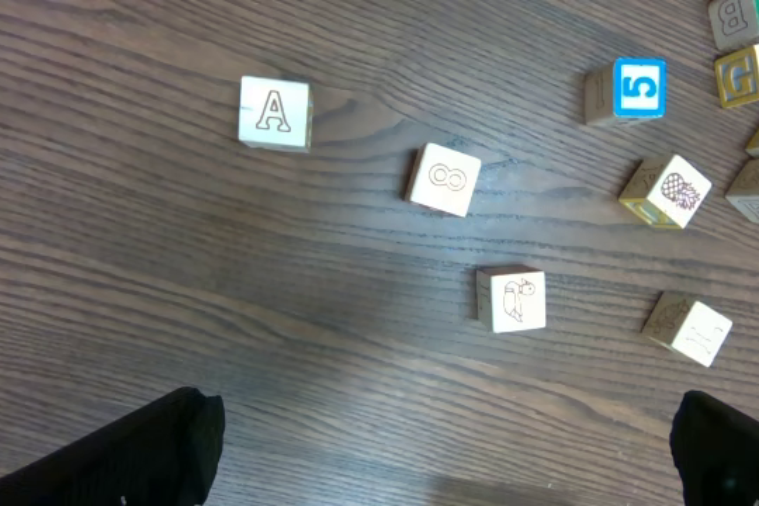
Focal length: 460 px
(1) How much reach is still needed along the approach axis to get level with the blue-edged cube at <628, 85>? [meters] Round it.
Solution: about 0.18m
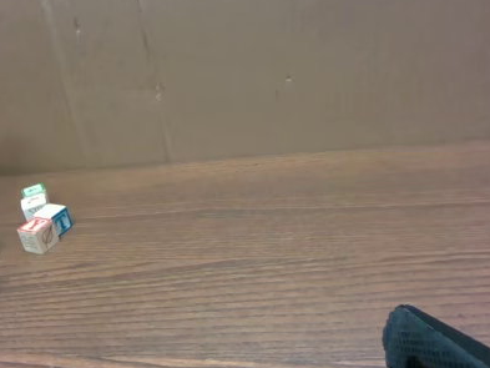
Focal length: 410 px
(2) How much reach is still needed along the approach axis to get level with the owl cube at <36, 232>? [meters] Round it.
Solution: about 0.32m
